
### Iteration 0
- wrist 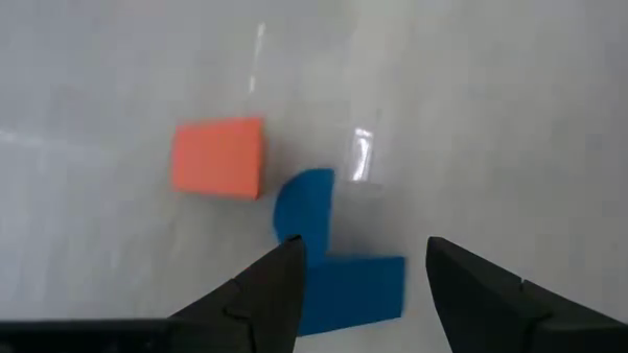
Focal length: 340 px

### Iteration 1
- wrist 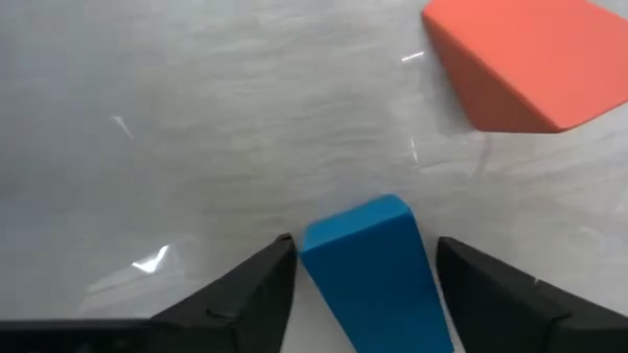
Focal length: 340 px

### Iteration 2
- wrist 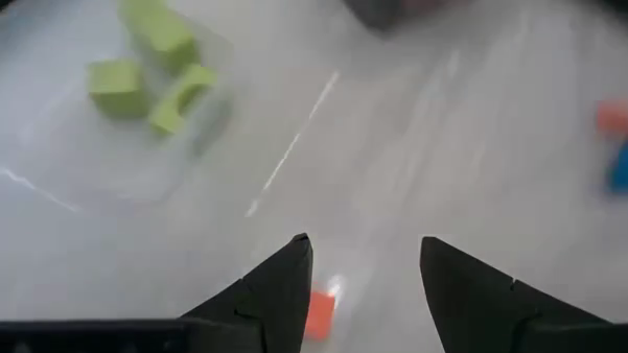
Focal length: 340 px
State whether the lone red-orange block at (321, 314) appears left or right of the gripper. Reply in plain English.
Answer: To center on the lone red-orange block at (321, 314), the arm must translate left.
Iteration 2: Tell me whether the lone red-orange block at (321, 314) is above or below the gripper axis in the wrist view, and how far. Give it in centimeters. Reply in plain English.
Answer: For the arm to point straight at the lone red-orange block at (321, 314), its up/down shift in the gripper's own frame is 9.7 centimeters down.
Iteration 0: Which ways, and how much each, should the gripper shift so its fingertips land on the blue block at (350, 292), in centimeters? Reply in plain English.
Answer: The fingertips will meet the blue block at (350, 292) after a gripper-frame move of 0.4 centimeters to the left, 3.7 centimeters down and 2.7 centimeters forward.
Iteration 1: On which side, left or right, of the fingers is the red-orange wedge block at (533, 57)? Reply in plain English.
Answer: To bring the tool in line with the red-orange wedge block at (533, 57), nudge it right.
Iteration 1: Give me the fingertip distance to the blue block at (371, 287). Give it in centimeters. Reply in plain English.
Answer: The distance from the fingertips to the blue block at (371, 287) is 1.9 centimeters.
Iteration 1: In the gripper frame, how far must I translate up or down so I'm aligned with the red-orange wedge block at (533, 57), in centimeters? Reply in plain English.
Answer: The up/down offset of the red-orange wedge block at (533, 57) from the tool axis, in the gripper frame, is 5.8 centimeters up.
